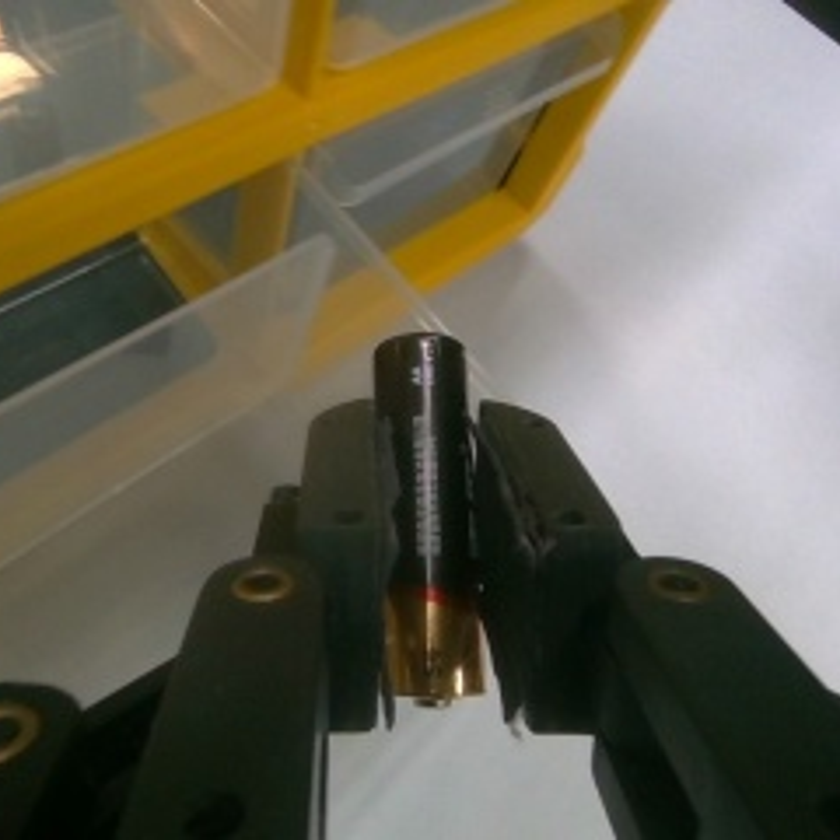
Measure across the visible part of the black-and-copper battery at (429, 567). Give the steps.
Real size: about 4.6 cm
Endpoints: (420, 334), (435, 701)
Apparent size = sqrt((435 - 420)^2 + (701 - 334)^2) = 367 px
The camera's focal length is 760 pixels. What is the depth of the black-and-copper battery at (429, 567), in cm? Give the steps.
Depth = focal length * real size / apparent size = 760 * 4.6 / 367 = 9.5 cm
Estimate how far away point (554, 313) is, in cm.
30.1
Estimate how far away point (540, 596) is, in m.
0.071
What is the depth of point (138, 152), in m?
0.138
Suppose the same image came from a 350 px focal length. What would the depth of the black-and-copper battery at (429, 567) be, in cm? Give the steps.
Depth = focal length * real size / apparent size = 350 * 4.6 / 367 = 4.4 cm
